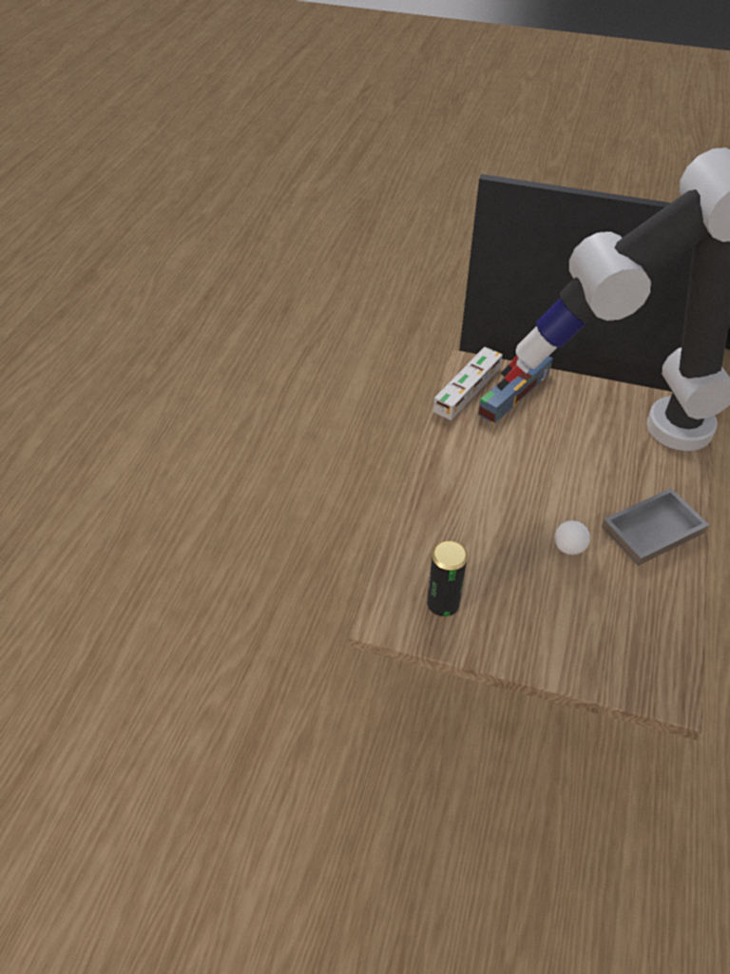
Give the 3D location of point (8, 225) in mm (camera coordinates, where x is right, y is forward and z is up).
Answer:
(-1528, 3564, 1117)

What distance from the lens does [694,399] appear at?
4.820ft

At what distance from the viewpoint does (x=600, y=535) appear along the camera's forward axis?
1.427m

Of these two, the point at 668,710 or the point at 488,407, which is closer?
the point at 668,710

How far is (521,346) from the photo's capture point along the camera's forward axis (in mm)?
1369

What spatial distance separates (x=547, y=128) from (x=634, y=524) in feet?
11.017

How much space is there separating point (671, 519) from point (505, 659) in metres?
0.421

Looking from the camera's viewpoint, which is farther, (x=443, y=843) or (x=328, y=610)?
(x=328, y=610)

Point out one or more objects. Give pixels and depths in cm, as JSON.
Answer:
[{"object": "ball", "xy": [572, 537], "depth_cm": 135.9}, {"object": "box", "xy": [467, 383], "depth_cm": 162.7}]

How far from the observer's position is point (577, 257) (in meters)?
1.298

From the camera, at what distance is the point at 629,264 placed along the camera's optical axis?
1234 millimetres

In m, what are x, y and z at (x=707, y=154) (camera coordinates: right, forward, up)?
(0.501, 1.218, 0.486)

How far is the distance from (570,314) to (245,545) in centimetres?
137.8

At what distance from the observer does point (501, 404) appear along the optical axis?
158.4cm

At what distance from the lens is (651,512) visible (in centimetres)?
145.8

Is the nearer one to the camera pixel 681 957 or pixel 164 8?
pixel 681 957

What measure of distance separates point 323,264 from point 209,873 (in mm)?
2349

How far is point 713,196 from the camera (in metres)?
1.178
